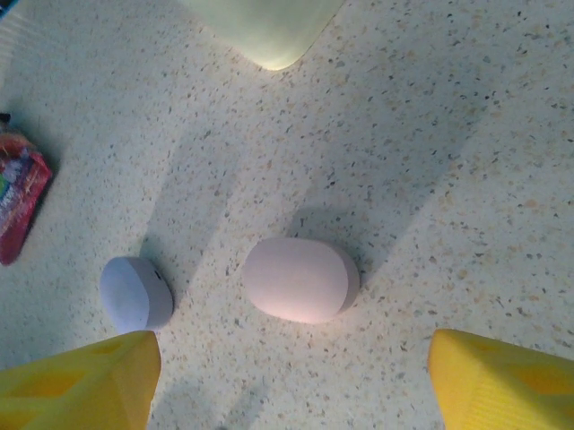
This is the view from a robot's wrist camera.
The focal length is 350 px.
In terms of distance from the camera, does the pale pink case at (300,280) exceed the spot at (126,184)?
no
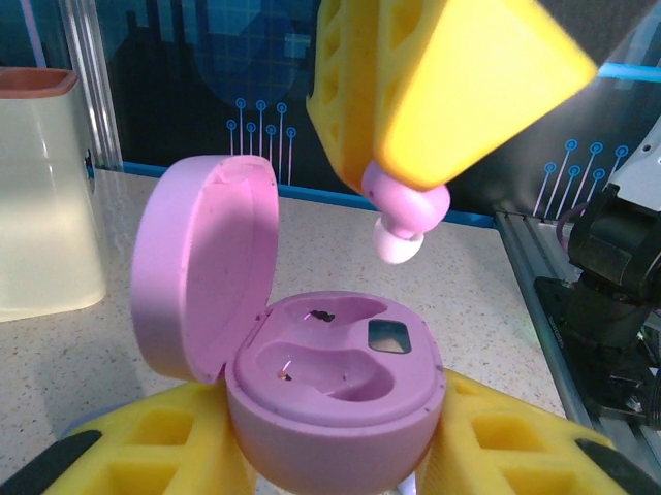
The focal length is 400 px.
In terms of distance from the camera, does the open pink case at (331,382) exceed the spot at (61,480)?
yes
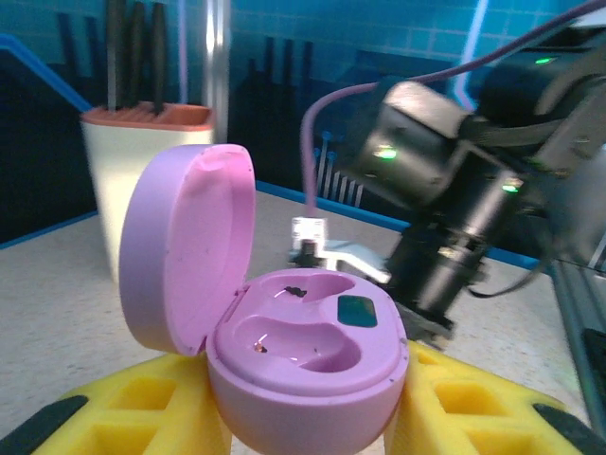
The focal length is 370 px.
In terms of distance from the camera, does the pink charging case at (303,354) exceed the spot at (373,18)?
no
